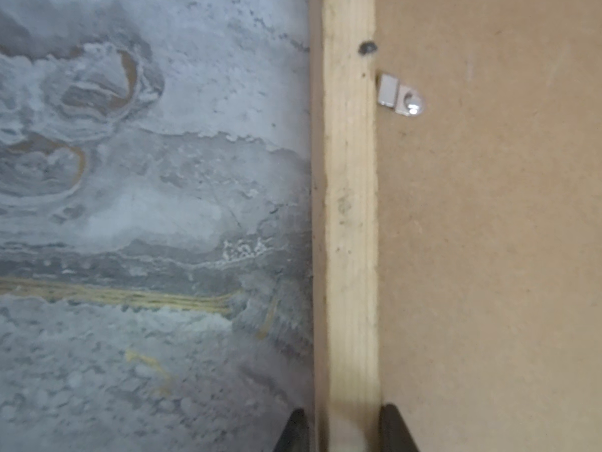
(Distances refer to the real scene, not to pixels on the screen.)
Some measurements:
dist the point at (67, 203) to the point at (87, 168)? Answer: 0.4 in
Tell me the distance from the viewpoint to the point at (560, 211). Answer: 4.2 in
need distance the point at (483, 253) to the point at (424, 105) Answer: 1.9 in
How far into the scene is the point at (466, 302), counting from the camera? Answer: 4.1 in
